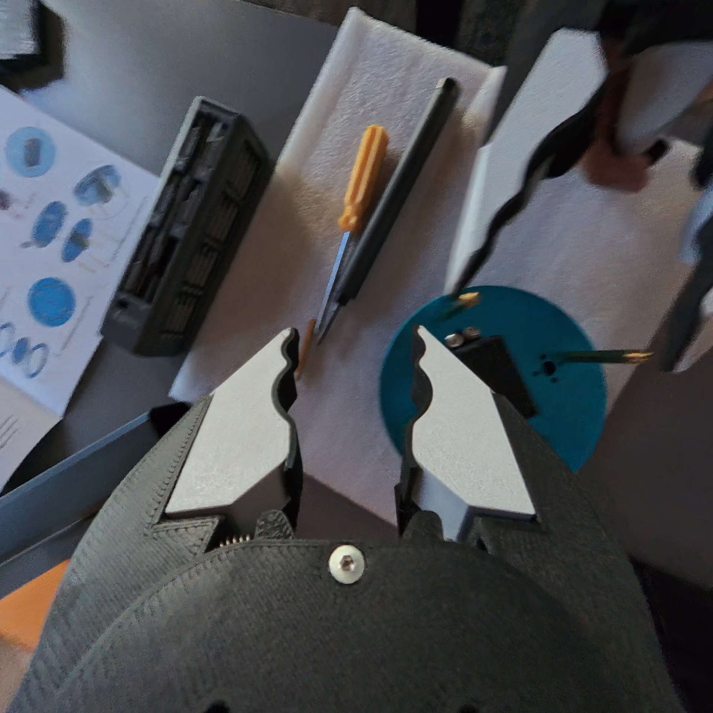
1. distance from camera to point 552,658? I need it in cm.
4.1
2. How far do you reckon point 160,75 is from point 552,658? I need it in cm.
36.8
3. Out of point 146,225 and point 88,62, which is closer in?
point 146,225
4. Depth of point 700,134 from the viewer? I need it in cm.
19.3
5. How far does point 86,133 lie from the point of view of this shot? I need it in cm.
23.8
